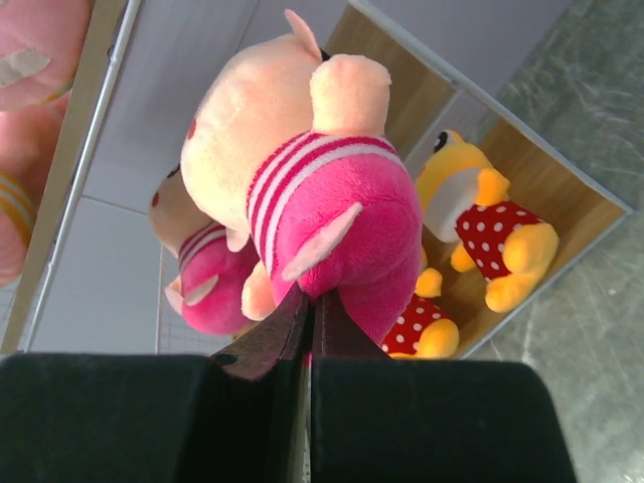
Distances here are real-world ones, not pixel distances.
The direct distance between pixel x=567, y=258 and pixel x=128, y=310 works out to 55.9 centimeters.
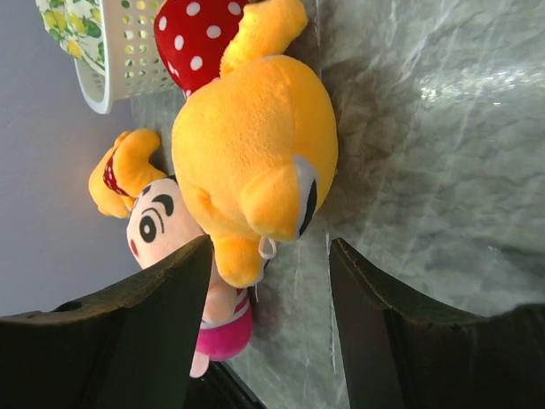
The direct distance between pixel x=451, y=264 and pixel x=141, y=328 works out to 13.7 centimeters.
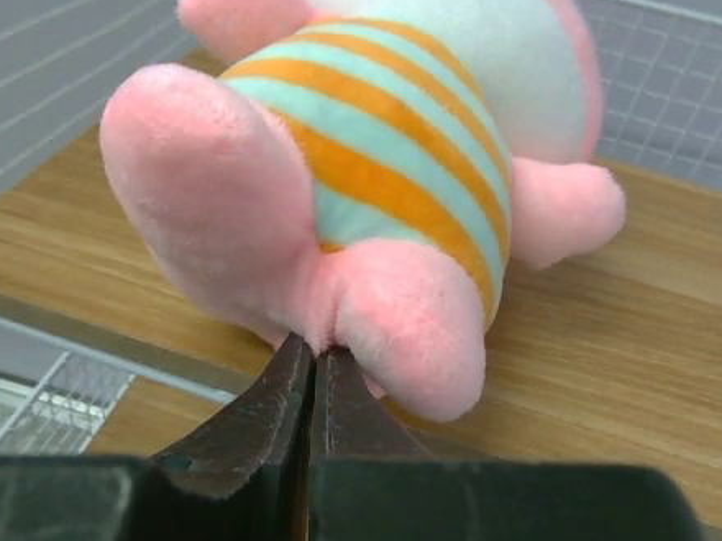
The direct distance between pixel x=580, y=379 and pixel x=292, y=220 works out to 10.6 centimeters.
